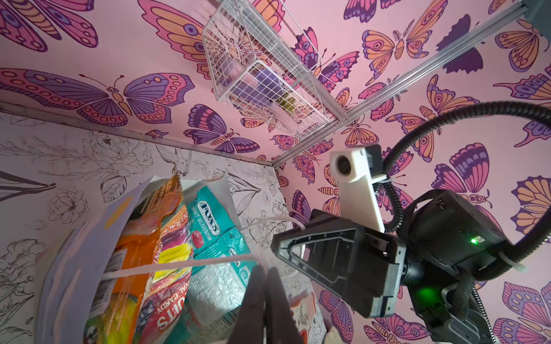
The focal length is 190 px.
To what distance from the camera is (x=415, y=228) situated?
21.6 cm

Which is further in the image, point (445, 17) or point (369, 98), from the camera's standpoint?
point (369, 98)

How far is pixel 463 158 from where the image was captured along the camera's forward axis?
2.045ft

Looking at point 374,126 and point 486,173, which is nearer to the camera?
point 486,173

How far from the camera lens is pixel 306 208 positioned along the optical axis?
3.067ft

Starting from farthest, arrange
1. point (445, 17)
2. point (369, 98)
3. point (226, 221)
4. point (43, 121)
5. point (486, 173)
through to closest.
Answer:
point (369, 98)
point (486, 173)
point (445, 17)
point (43, 121)
point (226, 221)

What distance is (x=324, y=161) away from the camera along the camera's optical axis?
2.961 ft

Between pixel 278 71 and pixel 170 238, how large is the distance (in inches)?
16.78

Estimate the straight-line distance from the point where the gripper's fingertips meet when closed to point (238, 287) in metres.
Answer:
0.20

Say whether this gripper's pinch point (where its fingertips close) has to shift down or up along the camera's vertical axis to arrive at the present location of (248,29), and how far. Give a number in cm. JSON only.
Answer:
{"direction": "up", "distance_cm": 29.2}

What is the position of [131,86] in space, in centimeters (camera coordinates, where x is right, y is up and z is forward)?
(-29.3, 16.8, 42.6)

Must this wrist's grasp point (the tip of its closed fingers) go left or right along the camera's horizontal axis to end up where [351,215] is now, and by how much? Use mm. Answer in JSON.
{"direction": "right", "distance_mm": 100}

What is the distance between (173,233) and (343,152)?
7.71 inches

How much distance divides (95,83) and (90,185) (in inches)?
7.73

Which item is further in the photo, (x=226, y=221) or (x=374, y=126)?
(x=374, y=126)

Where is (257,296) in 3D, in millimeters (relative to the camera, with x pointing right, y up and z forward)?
(-2, -45, 72)

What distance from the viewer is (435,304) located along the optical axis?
21.5 centimetres

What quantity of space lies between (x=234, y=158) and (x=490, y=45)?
0.92 meters

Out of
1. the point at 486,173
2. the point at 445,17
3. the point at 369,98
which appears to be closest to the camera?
the point at 445,17

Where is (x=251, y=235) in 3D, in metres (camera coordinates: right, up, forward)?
(-0.046, -0.221, 0.677)

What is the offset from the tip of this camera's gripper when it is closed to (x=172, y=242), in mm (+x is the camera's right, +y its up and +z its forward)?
(-96, -22, 109)

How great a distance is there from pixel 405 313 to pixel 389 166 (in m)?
0.75

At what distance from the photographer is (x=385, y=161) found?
0.21 metres

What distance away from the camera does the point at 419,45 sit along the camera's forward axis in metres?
0.61

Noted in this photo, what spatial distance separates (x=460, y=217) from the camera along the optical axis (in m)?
0.19

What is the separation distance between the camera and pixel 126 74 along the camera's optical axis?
1.318ft

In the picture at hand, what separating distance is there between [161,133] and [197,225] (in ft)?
1.37
